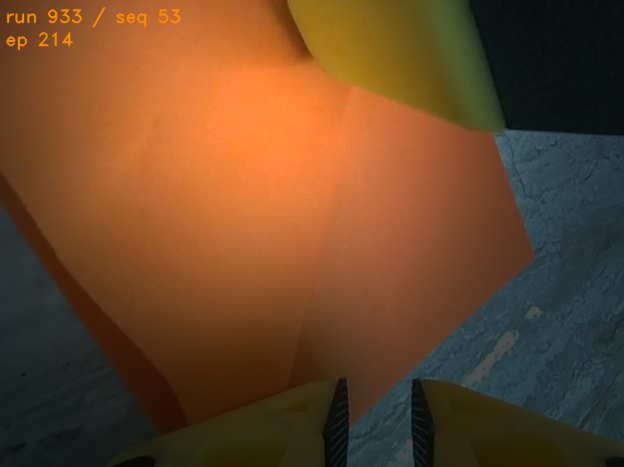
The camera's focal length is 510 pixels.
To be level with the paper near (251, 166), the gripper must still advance 1.3 cm.
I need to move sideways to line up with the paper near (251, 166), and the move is 2.2 cm left.
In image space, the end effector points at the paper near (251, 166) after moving up.
